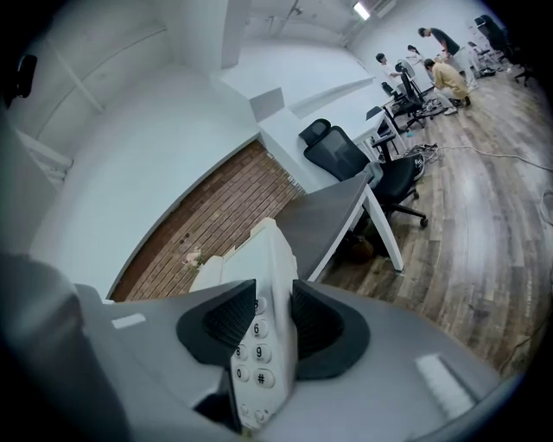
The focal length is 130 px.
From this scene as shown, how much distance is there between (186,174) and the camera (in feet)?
2.909

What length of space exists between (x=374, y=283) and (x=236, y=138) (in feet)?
5.540

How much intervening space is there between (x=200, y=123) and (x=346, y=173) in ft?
4.642

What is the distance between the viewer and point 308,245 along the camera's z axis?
500 mm

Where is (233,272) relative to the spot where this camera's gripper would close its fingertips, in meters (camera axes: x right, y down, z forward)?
(-0.047, 0.016, 0.051)

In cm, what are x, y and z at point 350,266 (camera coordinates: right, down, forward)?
(71.6, 45.3, 110.3)

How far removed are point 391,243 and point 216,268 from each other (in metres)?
0.924

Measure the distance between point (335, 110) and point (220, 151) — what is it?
2.062 meters

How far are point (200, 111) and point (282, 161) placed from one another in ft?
3.142

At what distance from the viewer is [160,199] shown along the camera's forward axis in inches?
31.98

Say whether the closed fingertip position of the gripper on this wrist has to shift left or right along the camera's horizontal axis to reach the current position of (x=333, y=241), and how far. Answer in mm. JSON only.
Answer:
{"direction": "right", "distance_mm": 210}

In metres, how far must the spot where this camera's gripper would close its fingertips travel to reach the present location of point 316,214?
0.583

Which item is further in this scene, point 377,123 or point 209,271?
point 377,123

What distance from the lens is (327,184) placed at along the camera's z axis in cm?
123.2

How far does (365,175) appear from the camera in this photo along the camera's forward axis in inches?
20.38

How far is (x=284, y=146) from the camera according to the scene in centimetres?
111.4

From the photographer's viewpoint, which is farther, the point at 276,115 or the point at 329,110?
the point at 329,110

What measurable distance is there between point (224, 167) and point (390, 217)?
5.473 feet

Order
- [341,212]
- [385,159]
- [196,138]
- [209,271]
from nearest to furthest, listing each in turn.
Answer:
[209,271] < [341,212] < [196,138] < [385,159]

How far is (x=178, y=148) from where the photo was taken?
85.4 cm

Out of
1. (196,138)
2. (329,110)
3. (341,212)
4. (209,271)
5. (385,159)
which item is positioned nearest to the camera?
(209,271)

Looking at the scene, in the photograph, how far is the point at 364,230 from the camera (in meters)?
1.324

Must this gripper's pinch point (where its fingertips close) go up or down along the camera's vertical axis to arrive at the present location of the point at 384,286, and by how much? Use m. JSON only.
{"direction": "down", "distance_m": 0.457}

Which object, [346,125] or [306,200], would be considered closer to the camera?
[306,200]

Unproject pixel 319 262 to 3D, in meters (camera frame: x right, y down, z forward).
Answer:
(0.143, 0.141, 0.401)

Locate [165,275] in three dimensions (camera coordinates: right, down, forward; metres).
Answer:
(-0.985, 0.512, 0.911)

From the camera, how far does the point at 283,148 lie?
111.1 cm
